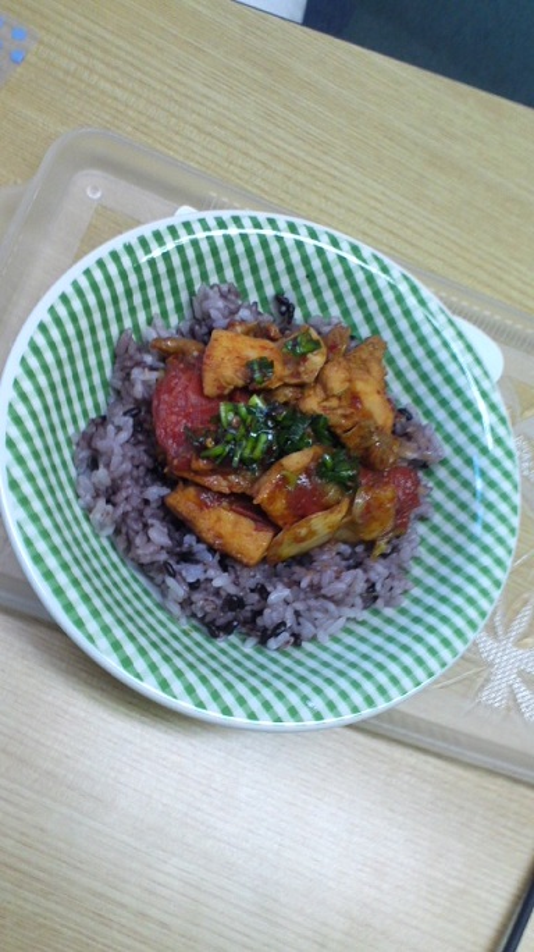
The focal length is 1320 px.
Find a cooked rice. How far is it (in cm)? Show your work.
Location: (189, 560)
Opposite edges: (106, 409), (359, 618)
Size in the image = sqrt((359 - 106)^2 + (618 - 409)^2) = 328 px
True size ≈ 13.1 cm
Depth = focal length * true size / size in the image = 1320 * 13.1 / 328 = 52.7 cm
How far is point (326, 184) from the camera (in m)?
0.641
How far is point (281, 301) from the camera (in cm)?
57.1
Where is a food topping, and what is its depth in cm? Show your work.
Location: (281, 439)
Opposite edges: (153, 347), (409, 519)
Size in the image = sqrt((409 - 153)^2 + (519 - 347)^2) = 308 px
True size ≈ 12.3 cm
Depth = focal length * true size / size in the image = 1320 * 12.3 / 308 = 52.7 cm
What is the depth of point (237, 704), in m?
0.489
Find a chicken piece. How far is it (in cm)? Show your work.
Location: (356, 402)
Opposite edges: (342, 355), (377, 468)
Size in the image = sqrt((377 - 342)^2 + (468 - 355)^2) = 118 px
True size ≈ 4.8 cm
Depth = focal length * true size / size in the image = 1320 * 4.8 / 118 = 53.7 cm
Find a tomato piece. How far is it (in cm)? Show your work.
Location: (181, 408)
Opposite edges: (175, 468), (187, 357)
Size in the image = sqrt((187 - 175)^2 + (468 - 357)^2) = 112 px
True size ≈ 4.4 cm
Depth = focal length * true size / size in the image = 1320 * 4.4 / 112 = 51.9 cm
